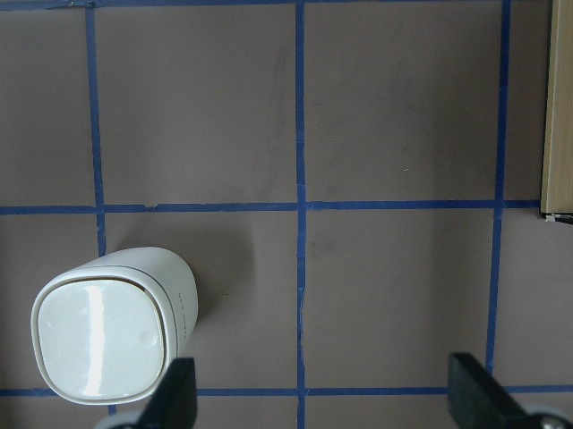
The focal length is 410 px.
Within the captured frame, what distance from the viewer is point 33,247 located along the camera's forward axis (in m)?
0.514

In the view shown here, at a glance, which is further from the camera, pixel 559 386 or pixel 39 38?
pixel 559 386

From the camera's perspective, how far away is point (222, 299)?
52.4cm

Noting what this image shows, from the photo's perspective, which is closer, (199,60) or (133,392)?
(133,392)

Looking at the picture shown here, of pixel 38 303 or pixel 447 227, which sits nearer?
pixel 38 303

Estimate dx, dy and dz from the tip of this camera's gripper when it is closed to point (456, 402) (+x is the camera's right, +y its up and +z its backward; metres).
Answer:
(0.044, -0.004, 0.021)

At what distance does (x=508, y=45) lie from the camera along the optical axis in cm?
48.3

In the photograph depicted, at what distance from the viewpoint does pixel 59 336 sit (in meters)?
0.388

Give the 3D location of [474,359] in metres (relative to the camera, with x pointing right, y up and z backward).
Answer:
(0.061, -0.049, -0.138)

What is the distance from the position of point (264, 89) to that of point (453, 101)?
8.85 inches

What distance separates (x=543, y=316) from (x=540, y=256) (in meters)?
0.078

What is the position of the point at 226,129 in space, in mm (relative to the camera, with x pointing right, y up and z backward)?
(-79, 99, -497)

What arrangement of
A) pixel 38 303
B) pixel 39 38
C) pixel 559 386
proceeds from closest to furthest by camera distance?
pixel 38 303 < pixel 39 38 < pixel 559 386

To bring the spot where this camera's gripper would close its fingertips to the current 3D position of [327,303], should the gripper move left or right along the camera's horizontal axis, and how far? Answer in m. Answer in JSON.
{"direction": "right", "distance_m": 0.034}

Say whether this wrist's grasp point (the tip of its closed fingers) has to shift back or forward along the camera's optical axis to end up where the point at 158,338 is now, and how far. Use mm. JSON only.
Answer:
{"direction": "forward", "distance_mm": 228}

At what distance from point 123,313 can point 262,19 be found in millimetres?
355

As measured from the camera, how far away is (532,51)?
19.01 inches

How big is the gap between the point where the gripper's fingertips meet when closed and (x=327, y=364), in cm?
40.0

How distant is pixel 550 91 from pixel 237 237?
16.23 inches

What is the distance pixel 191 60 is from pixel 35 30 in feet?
0.607

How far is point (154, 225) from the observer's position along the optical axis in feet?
1.680

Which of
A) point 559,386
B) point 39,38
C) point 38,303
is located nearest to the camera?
point 38,303

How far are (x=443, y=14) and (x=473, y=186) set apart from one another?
0.204 m

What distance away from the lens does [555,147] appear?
1.601 ft

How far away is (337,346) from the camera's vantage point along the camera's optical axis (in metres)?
0.530

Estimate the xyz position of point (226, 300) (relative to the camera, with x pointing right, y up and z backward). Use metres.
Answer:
(-0.082, -0.113, -0.524)

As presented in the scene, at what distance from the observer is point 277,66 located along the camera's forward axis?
1.599 ft
